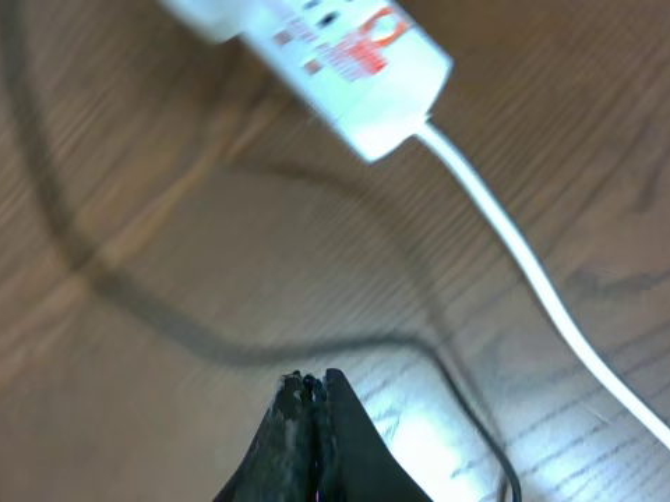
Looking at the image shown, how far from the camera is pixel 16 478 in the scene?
293mm

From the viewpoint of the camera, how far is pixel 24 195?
10.83 inches

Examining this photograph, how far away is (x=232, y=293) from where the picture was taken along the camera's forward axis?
0.270 metres

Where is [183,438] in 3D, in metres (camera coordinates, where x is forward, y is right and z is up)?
(0.281, -0.097, -0.119)

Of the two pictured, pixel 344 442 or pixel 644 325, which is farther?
pixel 644 325

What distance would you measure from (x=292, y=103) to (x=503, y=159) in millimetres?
121

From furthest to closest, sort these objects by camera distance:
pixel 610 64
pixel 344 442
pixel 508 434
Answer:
pixel 508 434, pixel 610 64, pixel 344 442

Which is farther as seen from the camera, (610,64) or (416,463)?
(416,463)

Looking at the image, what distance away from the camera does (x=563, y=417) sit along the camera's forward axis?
264mm

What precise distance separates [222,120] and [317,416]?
22.0 cm

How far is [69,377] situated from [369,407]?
0.639ft

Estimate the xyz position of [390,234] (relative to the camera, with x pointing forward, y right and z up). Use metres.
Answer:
(0.261, 0.031, 0.009)

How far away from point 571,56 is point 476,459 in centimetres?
22.9

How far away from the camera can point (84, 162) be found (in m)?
0.270

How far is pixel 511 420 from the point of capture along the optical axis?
0.266 m

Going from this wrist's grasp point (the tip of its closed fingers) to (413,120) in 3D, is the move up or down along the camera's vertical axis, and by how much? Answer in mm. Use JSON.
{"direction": "up", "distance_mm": 99}

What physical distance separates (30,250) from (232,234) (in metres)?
0.137

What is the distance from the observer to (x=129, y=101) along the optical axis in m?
0.264

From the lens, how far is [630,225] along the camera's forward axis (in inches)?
9.96

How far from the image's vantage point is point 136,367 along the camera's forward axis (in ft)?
0.914

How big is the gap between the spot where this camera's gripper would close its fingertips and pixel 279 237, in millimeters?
177

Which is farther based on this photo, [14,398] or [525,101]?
[14,398]

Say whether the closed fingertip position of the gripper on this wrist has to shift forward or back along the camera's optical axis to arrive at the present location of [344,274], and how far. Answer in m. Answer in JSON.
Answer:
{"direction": "forward", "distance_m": 0.170}

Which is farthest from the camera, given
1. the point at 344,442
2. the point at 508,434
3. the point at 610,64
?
the point at 508,434

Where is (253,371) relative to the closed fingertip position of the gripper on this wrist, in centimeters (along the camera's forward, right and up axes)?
(17.9, -4.2, -3.9)

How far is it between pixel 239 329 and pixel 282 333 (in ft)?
0.088

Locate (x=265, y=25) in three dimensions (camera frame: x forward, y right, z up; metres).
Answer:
(0.230, -0.036, 0.116)
